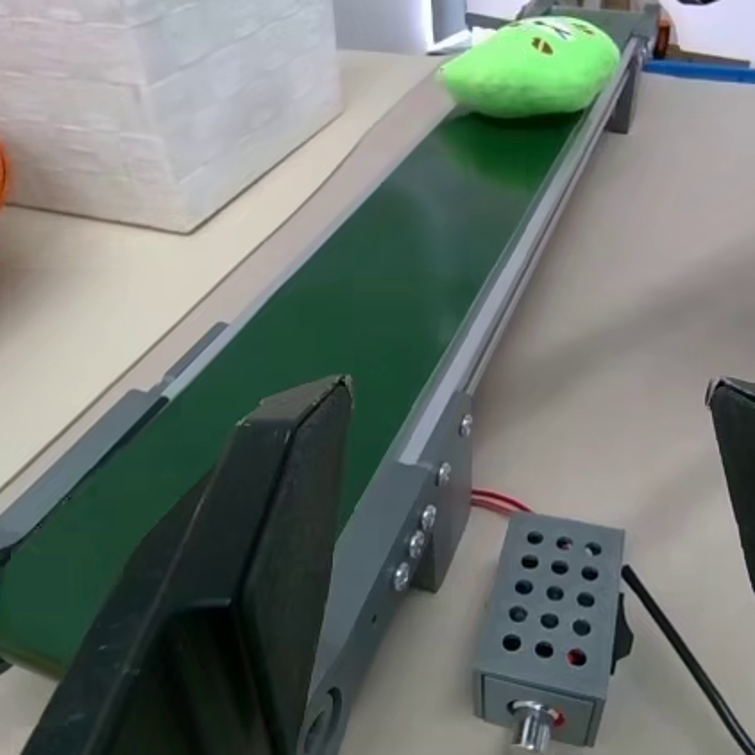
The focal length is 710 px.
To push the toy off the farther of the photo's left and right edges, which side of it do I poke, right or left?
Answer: Right.
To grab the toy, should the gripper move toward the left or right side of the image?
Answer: Right.
